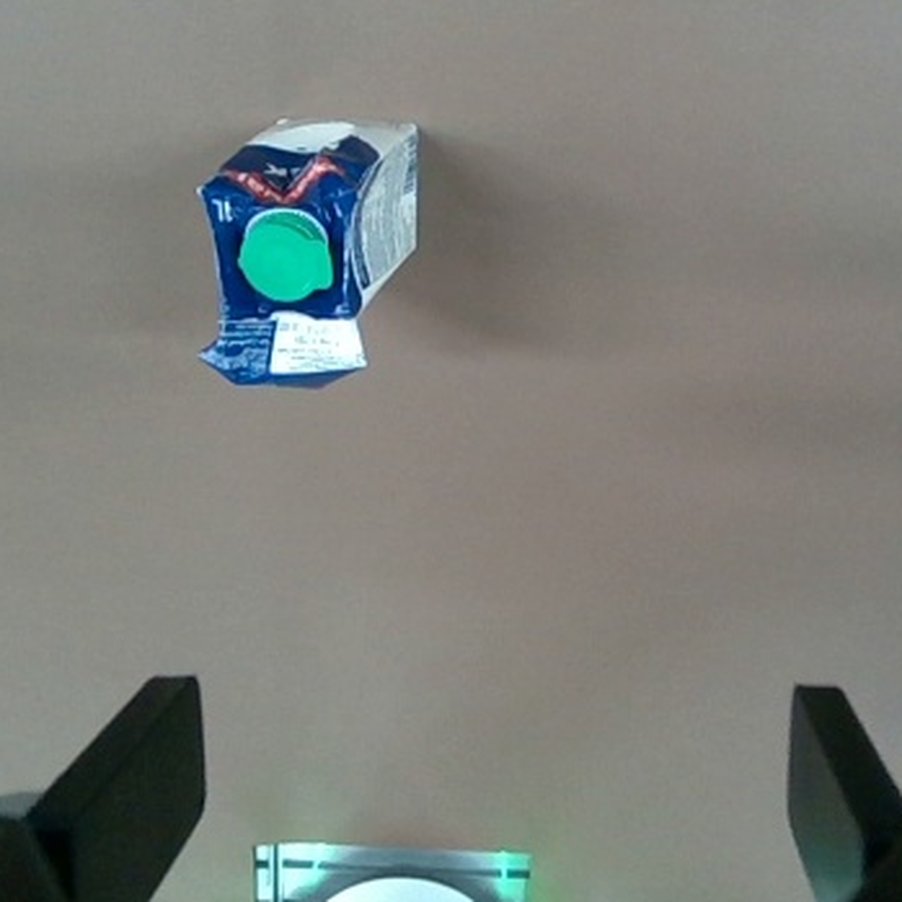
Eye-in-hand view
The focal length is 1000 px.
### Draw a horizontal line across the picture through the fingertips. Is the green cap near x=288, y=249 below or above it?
above

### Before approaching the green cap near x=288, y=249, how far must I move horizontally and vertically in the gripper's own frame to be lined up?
0.094 m left, then 0.071 m up

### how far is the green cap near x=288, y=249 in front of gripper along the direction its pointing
approximately 0.222 m

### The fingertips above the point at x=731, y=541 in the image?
no

